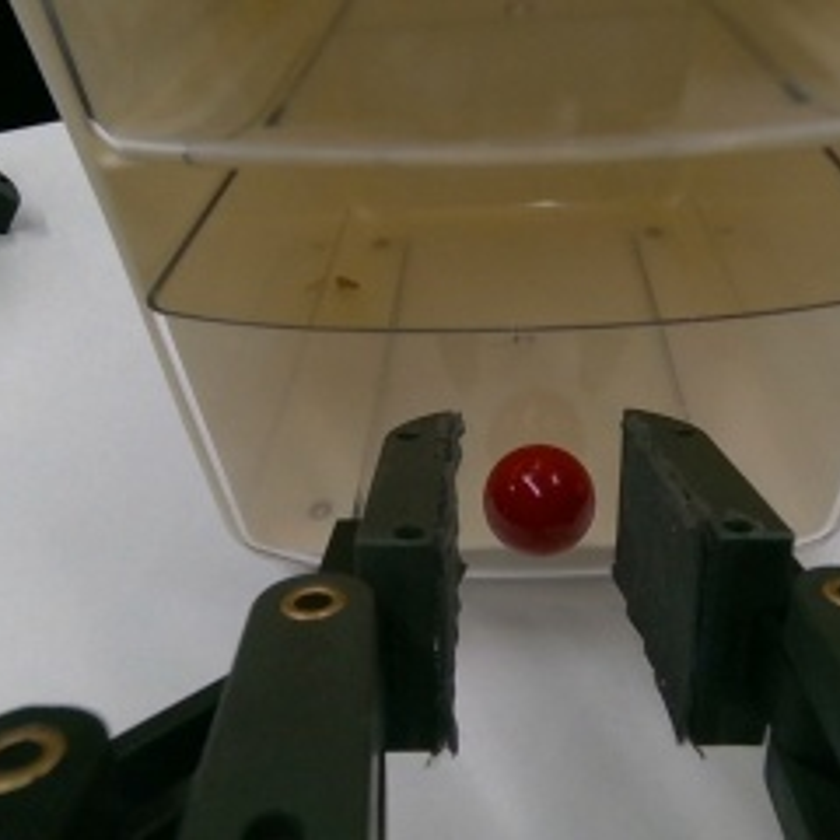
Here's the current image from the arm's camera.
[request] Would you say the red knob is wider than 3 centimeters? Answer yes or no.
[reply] No
